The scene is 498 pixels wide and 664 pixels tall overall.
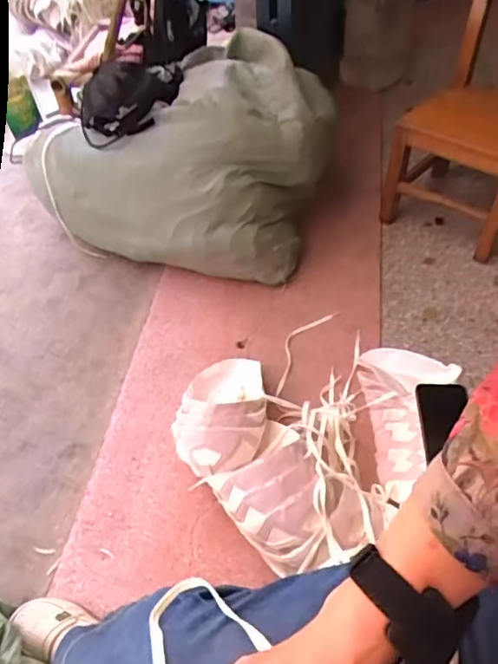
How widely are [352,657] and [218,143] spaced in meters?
0.961

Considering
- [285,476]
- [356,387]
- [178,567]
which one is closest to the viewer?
[285,476]

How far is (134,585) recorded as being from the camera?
83.1 cm

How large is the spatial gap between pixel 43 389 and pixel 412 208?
98.2cm

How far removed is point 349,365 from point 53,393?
612 millimetres

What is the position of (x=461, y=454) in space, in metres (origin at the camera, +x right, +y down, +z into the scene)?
(0.116, 0.067, 0.291)

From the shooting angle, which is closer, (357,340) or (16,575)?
(16,575)

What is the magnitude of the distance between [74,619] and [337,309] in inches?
29.43

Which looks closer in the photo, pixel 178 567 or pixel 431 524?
pixel 431 524

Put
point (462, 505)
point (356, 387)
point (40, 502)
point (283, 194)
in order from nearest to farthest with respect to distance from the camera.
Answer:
point (462, 505) → point (40, 502) → point (356, 387) → point (283, 194)

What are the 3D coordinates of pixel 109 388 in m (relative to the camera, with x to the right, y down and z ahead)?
(-0.286, 0.117, 1.094)

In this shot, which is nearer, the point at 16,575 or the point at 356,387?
the point at 16,575

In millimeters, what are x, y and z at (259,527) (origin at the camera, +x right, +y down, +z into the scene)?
(16, 281, 764)

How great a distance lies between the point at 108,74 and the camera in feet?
3.664

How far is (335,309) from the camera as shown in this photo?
3.789 feet

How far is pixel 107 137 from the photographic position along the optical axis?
111.5 cm

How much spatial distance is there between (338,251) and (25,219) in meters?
0.868

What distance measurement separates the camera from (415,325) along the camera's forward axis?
1146 mm

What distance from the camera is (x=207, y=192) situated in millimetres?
1085

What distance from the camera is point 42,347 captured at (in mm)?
1190

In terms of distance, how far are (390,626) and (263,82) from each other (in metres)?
1.041

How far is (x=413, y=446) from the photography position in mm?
832

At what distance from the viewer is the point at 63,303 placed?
1.286m
